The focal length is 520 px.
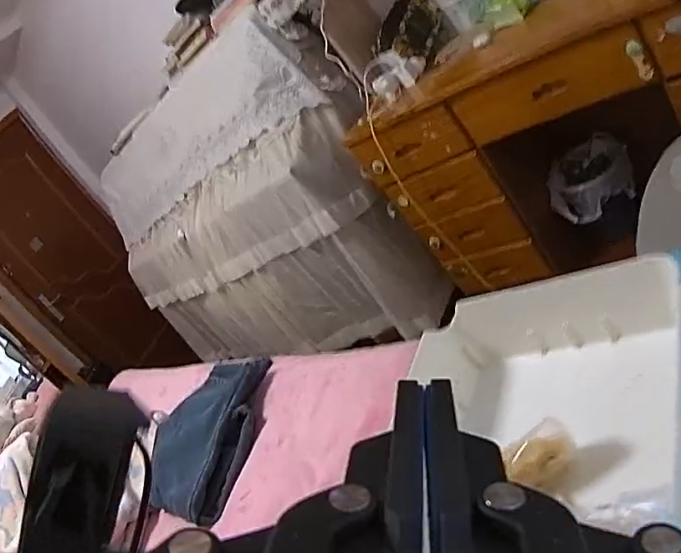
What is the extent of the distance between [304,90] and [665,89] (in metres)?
0.995

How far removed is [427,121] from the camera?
1216mm

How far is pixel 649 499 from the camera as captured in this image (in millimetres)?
297

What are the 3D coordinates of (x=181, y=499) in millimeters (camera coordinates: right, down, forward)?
(-333, 442, 930)

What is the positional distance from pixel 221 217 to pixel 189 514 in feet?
3.503

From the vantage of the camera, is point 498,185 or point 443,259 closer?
point 498,185

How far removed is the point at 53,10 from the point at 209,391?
2.503m

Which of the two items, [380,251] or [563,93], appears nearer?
[563,93]

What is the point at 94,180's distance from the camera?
3269 mm

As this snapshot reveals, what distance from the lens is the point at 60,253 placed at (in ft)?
10.176

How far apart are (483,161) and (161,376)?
121.5 cm

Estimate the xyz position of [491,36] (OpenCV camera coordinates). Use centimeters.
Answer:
(38.9, -64.7, 122.6)

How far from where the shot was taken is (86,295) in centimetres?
317.5

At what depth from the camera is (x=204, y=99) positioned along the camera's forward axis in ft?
5.463

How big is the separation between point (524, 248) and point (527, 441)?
1.104 meters

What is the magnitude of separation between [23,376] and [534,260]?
181.59 inches

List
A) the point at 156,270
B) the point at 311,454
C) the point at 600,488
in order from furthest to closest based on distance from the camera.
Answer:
the point at 156,270 → the point at 311,454 → the point at 600,488

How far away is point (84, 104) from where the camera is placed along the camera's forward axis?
9.027ft

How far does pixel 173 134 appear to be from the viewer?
73.53 inches

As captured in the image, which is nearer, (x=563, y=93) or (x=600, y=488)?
(x=600, y=488)

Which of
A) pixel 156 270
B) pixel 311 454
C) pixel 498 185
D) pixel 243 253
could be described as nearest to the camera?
pixel 311 454

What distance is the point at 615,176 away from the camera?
1.316 metres

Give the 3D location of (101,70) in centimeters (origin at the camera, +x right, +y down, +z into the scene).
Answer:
(-136.5, -110.6, 246.6)
